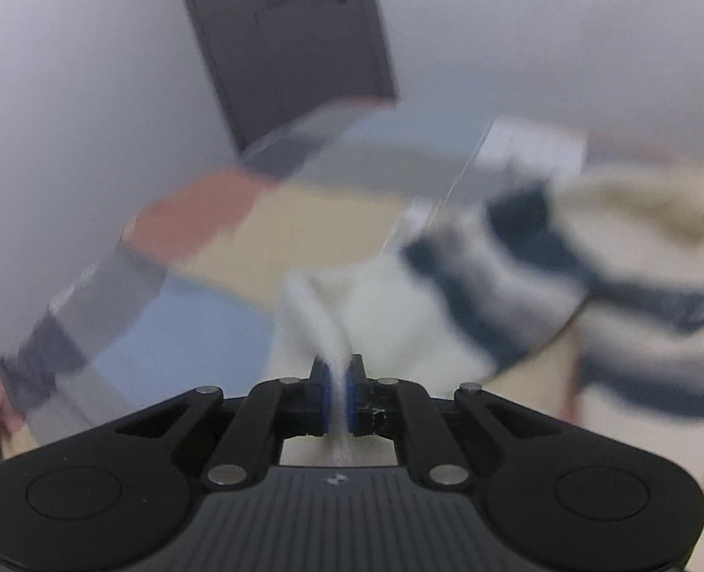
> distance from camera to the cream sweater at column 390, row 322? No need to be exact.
Its depth is about 31 cm.
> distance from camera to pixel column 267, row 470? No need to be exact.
Its depth is about 6 cm.
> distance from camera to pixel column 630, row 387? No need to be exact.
Its depth is about 22 cm.
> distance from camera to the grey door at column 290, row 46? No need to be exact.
Its depth is about 128 cm.
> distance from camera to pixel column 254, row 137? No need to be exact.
Its depth is about 175 cm.
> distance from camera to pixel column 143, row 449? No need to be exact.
Its depth is about 6 cm.
